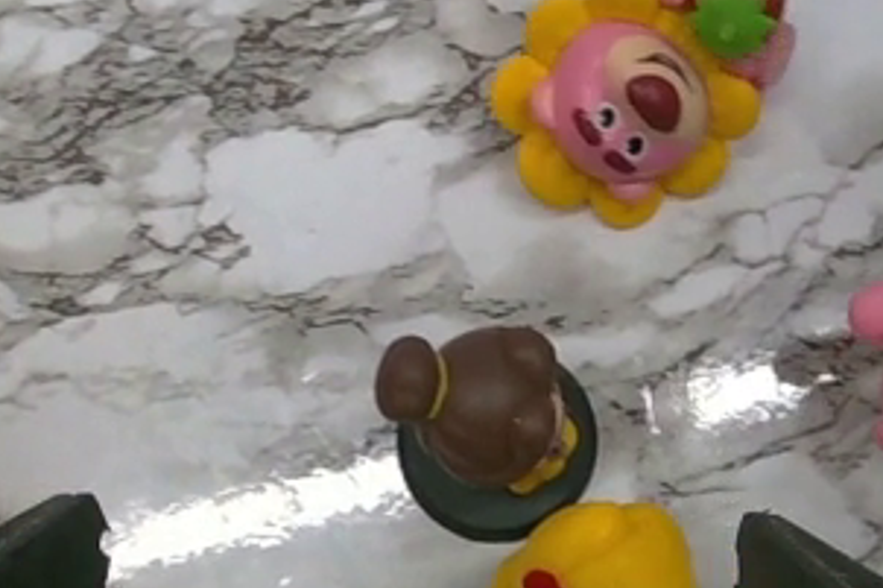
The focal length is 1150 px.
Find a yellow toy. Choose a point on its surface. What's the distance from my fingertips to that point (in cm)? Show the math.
Where the fingertips would meet: at (408, 545), depth: about 14.9 cm
Yellow toy: at (621, 109), depth: about 24.8 cm
Ahead = object depth - fingertip depth = 24.8 - 14.9 = 9.9 cm
Right of the fingertips: about 4.2 cm
Down from the fingertips: about -8.2 cm
Distance = sqrt(ahead^2 + right^2 + down^2) = sqrt(9.9^2 + 4.2^2 + (-8.2)^2) = 13.5 cm
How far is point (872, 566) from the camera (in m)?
0.26
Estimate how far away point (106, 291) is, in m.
0.28
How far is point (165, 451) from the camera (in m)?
0.28
